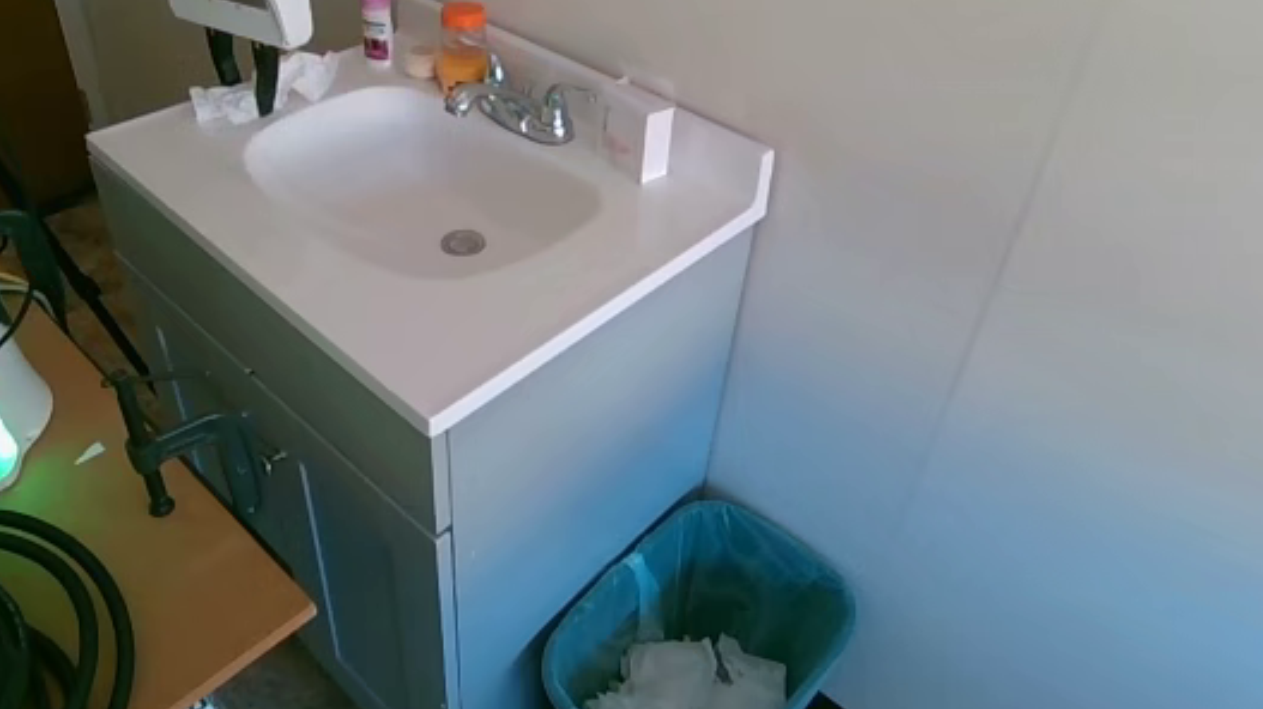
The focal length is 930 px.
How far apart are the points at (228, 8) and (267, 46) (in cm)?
5.7
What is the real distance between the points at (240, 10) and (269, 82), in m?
0.09
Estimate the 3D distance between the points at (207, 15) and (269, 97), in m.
0.11
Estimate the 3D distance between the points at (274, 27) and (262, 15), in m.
0.02
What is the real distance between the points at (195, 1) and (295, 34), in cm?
14.9
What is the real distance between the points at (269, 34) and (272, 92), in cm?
9.2
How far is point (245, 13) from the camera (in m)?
1.02
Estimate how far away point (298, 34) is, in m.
1.01
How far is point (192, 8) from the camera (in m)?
1.07
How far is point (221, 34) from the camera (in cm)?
108.1
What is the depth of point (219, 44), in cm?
108.4
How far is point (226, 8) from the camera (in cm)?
103.8
